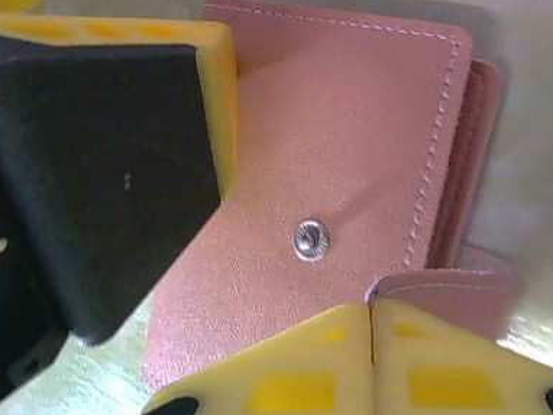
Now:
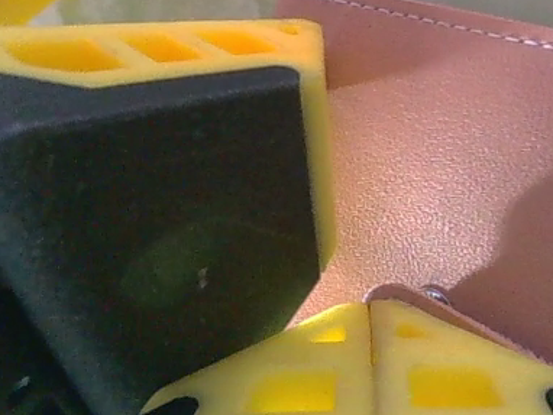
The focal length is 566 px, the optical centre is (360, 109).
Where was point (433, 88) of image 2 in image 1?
[312, 66]
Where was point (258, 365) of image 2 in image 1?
on the gripper
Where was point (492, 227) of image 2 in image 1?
[355, 164]
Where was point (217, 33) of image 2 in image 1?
[147, 24]
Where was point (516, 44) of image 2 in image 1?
[368, 29]
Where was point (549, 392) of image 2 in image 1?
on the gripper
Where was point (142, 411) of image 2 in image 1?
on the gripper
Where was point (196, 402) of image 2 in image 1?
on the gripper
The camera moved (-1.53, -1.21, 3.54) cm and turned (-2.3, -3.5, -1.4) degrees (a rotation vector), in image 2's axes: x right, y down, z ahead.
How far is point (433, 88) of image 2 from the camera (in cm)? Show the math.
Match in image 1: (312, 66)
Lens distortion: small
With the camera's turn undone = (312, 66) rotated by (2.3, 3.5, 1.4) degrees = (348, 42)
Parallax in x = 348 − 433 = -85 px
Pixels from centre = 348 − 360 = -12 px
Depth = (focal length × move right − pixels from centre × move ahead) ÷ parallax = (566 × (-1.53) − (-12) × 3.54) ÷ (-85) = (-865.98 − (-42.48)) ÷ (-85) = -823.5 ÷ (-85) = 9.7 cm
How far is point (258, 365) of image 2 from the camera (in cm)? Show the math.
Match in image 1: it moves with the camera, so can't triangulate
Depth ≈ 7.1 cm
